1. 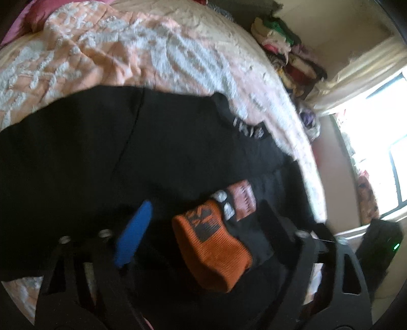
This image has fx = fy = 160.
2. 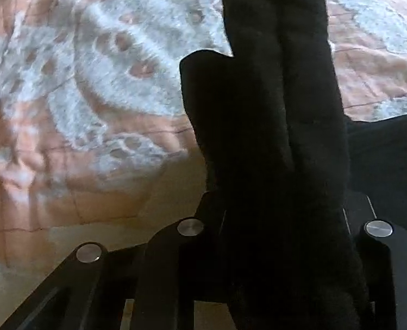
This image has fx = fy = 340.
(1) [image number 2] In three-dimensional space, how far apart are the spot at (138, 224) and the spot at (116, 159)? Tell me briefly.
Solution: I get 6.1 centimetres.
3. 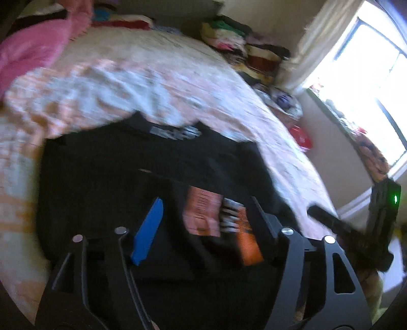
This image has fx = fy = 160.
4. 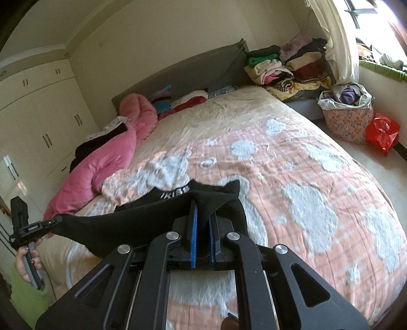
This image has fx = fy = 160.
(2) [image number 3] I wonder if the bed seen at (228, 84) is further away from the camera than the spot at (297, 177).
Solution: Yes
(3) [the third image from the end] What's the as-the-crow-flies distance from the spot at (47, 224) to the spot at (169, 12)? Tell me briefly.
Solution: Roughly 27.6 centimetres in a straight line.
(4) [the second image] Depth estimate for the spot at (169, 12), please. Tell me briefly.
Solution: Roughly 37.4 centimetres from the viewpoint.
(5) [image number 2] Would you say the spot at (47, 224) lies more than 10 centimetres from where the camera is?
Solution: Yes
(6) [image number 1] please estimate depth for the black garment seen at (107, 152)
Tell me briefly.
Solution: Roughly 11.5 centimetres.
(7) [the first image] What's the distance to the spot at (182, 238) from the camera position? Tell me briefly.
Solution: Roughly 11.0 centimetres.
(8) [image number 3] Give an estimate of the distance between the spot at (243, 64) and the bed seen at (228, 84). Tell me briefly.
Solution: Around 99.8 centimetres.
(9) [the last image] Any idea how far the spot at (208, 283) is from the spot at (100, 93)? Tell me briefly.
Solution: Looks like 303.0 centimetres.
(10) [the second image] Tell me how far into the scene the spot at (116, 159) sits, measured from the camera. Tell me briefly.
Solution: Its depth is about 28.2 centimetres.
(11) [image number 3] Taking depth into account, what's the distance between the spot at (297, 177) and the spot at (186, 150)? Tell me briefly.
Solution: The distance is about 32.4 centimetres.
